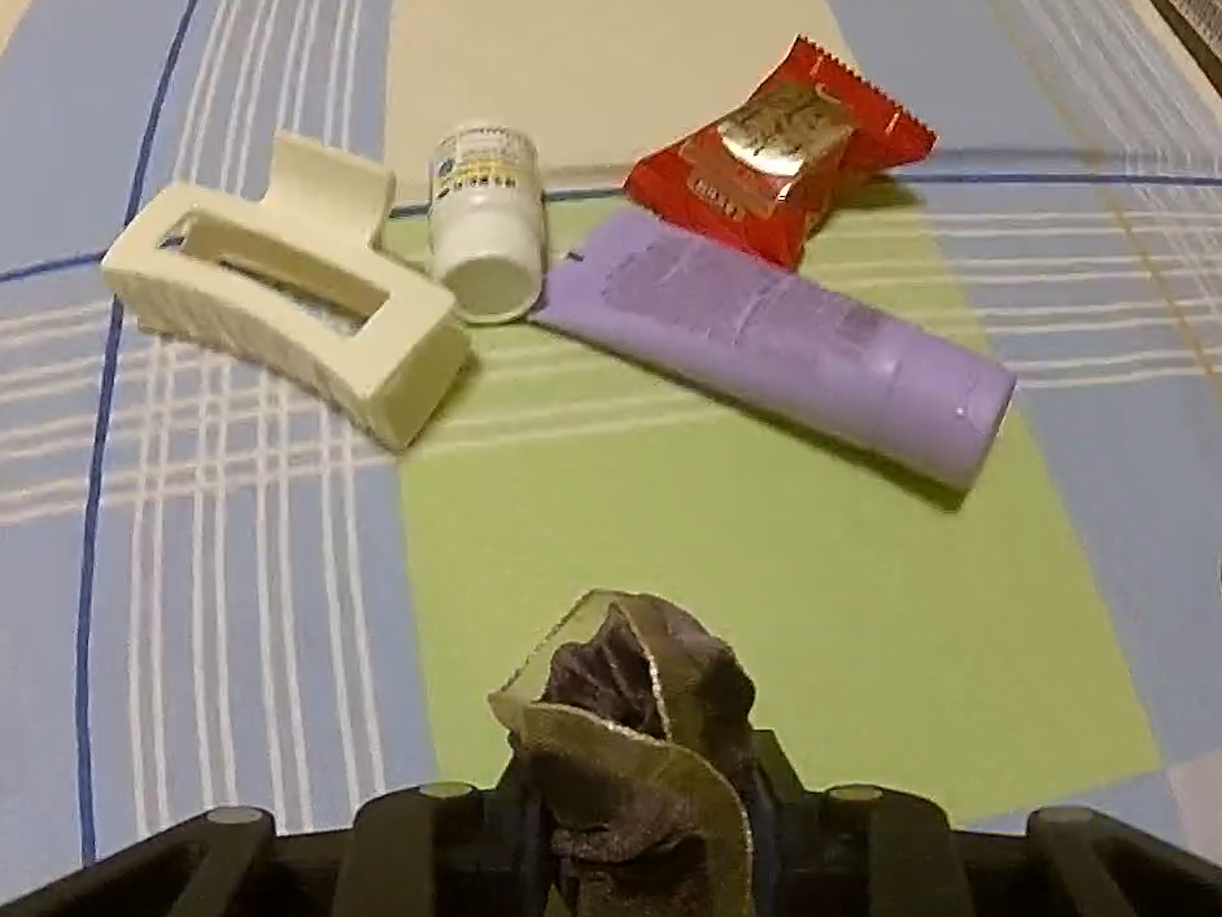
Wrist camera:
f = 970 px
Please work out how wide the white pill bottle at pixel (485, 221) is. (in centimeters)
2.6
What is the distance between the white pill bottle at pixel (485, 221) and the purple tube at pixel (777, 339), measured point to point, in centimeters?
6.9
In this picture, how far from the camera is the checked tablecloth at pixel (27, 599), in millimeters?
175
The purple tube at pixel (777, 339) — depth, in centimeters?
19.8
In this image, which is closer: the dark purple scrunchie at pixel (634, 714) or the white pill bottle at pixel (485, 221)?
dark purple scrunchie
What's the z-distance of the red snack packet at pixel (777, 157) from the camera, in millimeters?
223
